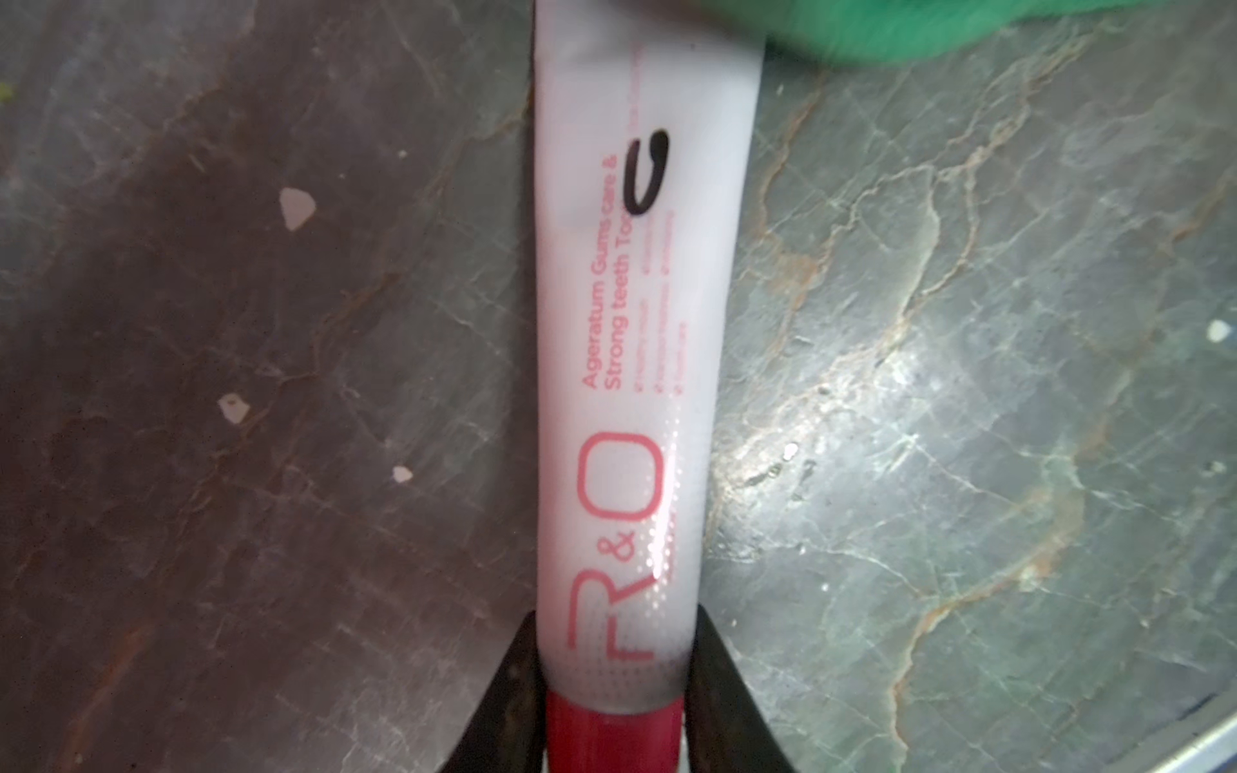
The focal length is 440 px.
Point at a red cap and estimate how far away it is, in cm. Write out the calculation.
Position in the image: (611, 730)
Endpoints: (546, 730), (680, 737)
Size in pixels = √((680 − 546)² + (737 − 730)²) = 134 px
Real size ≈ 2.4 cm
Depth = focal length × real size / size in pixels = 440 × 2.4 / 134 = 7.9 cm
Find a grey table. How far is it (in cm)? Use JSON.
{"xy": [970, 435], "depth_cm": 10.5}
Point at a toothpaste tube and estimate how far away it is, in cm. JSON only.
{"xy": [636, 334], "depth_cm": 7.6}
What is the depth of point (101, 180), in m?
0.101
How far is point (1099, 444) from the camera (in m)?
0.104
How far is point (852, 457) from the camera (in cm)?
10.6
